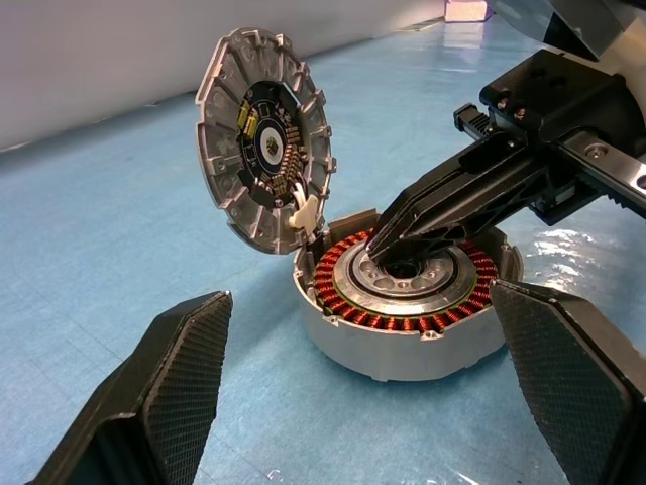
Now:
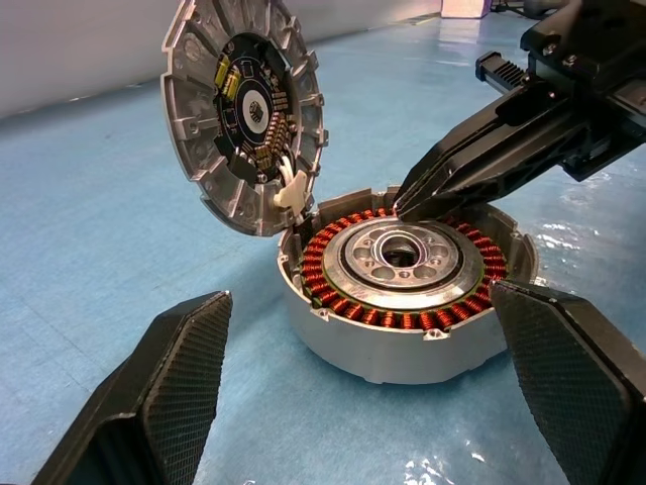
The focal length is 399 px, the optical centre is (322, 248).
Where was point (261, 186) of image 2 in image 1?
[278, 210]
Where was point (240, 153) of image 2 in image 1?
[259, 182]
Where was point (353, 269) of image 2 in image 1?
[360, 281]
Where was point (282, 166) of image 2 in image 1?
[295, 191]
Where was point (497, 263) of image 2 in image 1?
[489, 273]
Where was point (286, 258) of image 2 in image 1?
[300, 273]
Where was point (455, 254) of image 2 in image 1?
[451, 266]
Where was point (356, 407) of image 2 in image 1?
[366, 405]
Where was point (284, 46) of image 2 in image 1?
[295, 88]
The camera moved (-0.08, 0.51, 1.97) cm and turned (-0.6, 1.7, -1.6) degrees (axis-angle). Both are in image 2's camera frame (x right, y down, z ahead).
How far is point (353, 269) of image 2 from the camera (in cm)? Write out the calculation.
Same point in image 1: (360, 281)
Lens distortion: small
Without the rotation = (360, 281) rotated by (0.6, -1.7, 1.6) degrees = (347, 278)
Shift in y = 278 - 269 = 9 px, too small to triangulate
Depth ≈ 14.9 cm
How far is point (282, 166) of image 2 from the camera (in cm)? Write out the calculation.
Same point in image 1: (295, 191)
Lens distortion: small
Without the rotation = (295, 191) rotated by (0.6, -1.7, 1.6) degrees = (285, 186)
Shift in y = 186 - 166 = 20 px
Pixels from centre = 186 - 248 = -62 px
Depth = (focal length · move down - pixels from centre · move ahead) / shift = (399 · 0.51 - (-62) · 1.97) / 20 = (203.49 - (-122.14)) / 20 = 325.63 / 20 = 16.3 cm
